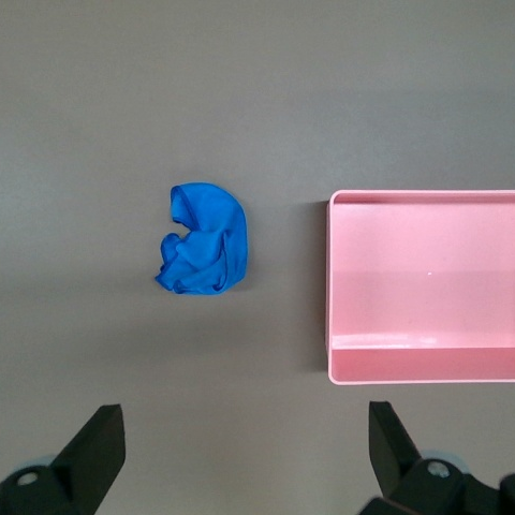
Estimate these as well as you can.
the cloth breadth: 114 mm
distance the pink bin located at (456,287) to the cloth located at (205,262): 365 mm
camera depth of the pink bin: 607 mm
